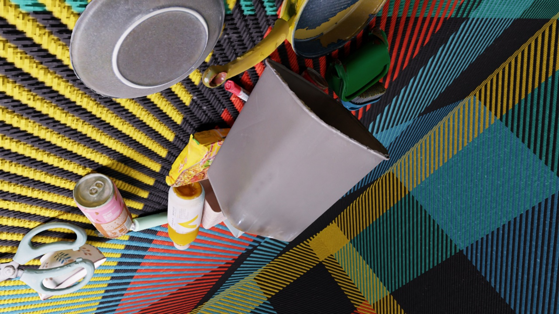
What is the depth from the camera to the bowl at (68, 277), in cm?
68.1
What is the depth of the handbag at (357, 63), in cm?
78.9
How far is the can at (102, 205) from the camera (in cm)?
62.4
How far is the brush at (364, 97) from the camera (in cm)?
97.2
